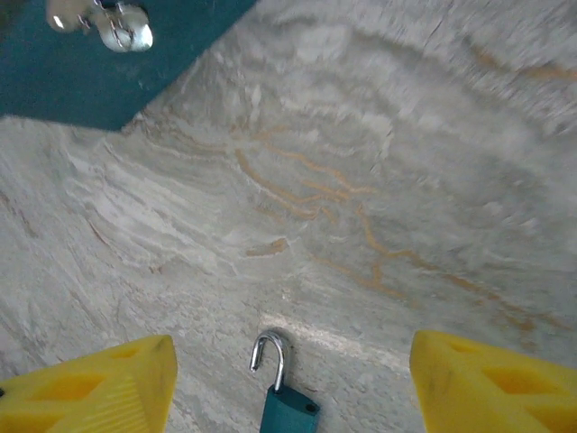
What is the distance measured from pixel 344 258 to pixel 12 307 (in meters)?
0.322

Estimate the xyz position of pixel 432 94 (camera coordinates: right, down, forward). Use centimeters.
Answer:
(5.0, -4.3, 12.4)

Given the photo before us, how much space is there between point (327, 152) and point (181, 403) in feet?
0.546

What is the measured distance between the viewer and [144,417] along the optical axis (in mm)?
77

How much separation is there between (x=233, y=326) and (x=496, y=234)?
0.413ft

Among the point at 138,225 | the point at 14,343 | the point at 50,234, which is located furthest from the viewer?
the point at 14,343

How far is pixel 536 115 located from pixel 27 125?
33.2cm

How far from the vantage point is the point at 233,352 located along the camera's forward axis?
7.09 inches

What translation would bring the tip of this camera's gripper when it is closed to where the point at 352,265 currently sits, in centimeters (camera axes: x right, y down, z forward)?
(2.5, -1.5, 5.0)

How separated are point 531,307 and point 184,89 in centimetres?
18.1

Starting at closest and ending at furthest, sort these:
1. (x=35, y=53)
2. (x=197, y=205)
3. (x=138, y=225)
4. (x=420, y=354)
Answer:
(x=420, y=354)
(x=35, y=53)
(x=197, y=205)
(x=138, y=225)

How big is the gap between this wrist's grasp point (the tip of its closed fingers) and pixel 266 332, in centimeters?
7.5

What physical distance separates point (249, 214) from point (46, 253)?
202 mm

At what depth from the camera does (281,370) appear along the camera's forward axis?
0.160 metres

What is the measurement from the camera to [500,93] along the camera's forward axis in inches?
4.46

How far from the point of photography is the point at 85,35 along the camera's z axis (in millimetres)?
139

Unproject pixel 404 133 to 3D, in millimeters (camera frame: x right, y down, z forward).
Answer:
(42, -31, 130)

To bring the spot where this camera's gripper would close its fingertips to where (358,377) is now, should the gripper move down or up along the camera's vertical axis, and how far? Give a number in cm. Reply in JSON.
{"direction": "down", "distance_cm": 3.1}

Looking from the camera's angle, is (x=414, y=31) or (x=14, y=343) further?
(x=14, y=343)

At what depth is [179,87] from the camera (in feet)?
0.617

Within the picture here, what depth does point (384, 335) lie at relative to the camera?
13.9 cm

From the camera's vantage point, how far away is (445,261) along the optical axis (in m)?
0.125

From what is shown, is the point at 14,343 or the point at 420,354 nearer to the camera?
the point at 420,354

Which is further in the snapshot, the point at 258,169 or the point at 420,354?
the point at 258,169

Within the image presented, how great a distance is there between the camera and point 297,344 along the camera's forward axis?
0.524 ft

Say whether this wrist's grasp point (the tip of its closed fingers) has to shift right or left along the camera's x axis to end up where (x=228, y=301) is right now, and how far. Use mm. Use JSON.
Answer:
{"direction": "left", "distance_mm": 33}

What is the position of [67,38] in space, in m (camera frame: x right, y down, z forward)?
(-0.088, -0.070, 0.137)
